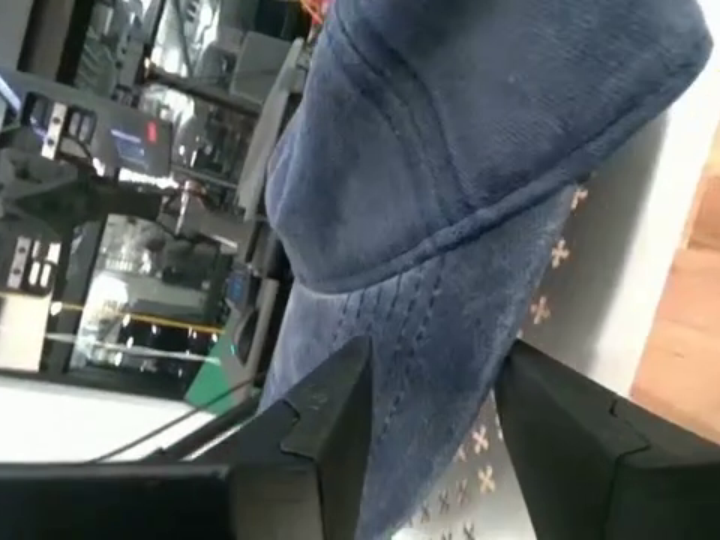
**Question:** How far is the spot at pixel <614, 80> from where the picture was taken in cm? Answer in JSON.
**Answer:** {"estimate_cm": 7.7}

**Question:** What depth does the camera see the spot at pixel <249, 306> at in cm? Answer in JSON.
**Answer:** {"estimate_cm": 107.7}

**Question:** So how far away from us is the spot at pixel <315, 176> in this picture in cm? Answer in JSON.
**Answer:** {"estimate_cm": 12.4}

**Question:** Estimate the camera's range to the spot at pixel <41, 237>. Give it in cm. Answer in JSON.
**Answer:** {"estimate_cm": 45.8}

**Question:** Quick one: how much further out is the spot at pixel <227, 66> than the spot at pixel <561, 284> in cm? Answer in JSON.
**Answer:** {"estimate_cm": 310.0}

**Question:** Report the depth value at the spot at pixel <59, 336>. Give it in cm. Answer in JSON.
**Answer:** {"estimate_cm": 352.5}

